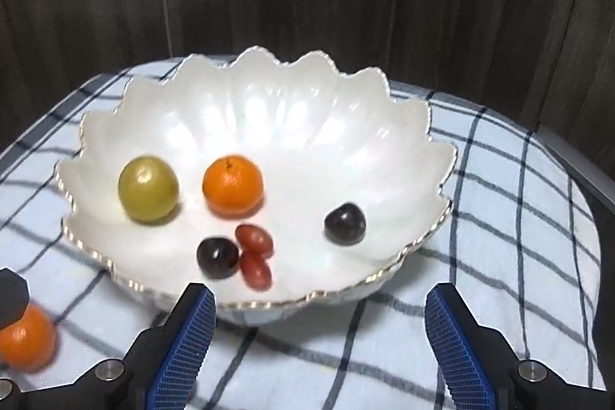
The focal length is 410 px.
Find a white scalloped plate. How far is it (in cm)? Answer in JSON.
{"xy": [327, 137], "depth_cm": 37.1}
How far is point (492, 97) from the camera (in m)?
0.60
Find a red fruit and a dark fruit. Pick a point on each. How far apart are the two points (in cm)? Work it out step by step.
Red fruit: pixel (253, 268), depth ≈ 25.1 cm
Dark fruit: pixel (345, 226), depth ≈ 27.7 cm
Difference across the image ≈ 6.4 cm
Depth difference = 27.7 - 25.1 = 2.6 cm
Distance = sqrt(difference across the image^2 + depth difference^2) = sqrt(6.4^2 + 2.6^2) = 6.9 cm
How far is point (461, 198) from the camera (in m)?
0.33
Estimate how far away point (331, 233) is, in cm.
28.3
